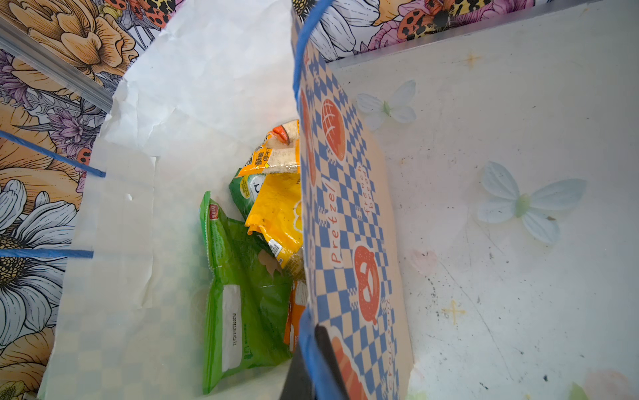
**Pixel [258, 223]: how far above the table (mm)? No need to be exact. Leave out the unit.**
176

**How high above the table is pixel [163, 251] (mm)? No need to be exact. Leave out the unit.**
201

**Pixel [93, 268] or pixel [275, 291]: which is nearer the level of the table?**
pixel [275, 291]

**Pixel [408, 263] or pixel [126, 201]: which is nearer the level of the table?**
pixel [408, 263]

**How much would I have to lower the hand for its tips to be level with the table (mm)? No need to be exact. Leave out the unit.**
252

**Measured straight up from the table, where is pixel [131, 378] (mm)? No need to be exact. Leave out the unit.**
223

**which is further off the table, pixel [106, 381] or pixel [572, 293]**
pixel [106, 381]

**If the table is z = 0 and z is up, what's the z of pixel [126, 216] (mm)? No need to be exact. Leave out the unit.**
230

